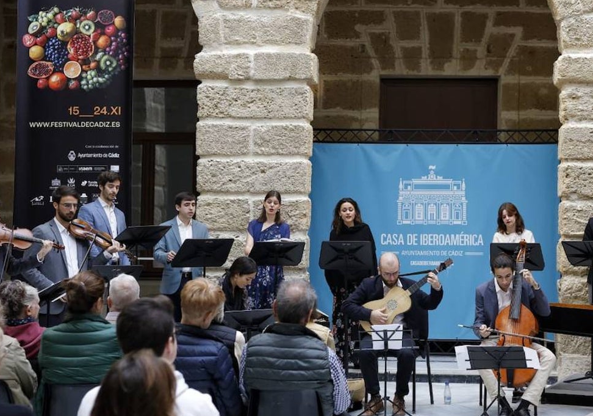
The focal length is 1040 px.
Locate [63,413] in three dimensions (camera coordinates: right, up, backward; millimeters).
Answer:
(-1164, -1022, -5214)

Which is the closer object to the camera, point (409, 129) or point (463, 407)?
point (463, 407)

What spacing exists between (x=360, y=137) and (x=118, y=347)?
22.2ft

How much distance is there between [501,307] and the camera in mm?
8231

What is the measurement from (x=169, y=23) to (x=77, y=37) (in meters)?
2.94

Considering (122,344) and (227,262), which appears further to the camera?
(227,262)

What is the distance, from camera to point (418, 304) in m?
8.38

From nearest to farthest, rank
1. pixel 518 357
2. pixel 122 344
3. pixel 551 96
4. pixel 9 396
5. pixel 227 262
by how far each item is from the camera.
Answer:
pixel 122 344, pixel 9 396, pixel 518 357, pixel 227 262, pixel 551 96

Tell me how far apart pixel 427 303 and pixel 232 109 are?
8.23 feet

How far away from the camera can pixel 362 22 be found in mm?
11814

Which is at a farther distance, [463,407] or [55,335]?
[463,407]

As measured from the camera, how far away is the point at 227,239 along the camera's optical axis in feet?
27.3

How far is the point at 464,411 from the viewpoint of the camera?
8234 millimetres

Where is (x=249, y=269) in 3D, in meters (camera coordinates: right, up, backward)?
(-0.37, -0.48, -8.10)

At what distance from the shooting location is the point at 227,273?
8.42 metres

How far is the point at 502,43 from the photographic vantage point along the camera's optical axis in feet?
38.3

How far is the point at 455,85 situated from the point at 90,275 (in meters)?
7.42

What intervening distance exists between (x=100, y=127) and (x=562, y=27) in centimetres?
413

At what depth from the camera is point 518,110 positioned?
1161 cm

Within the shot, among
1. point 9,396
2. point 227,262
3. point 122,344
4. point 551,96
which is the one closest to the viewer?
point 122,344

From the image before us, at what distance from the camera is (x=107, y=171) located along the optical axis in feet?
29.5

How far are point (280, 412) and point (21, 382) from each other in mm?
1256

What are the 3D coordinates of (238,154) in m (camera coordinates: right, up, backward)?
(-0.51, 0.48, -9.25)
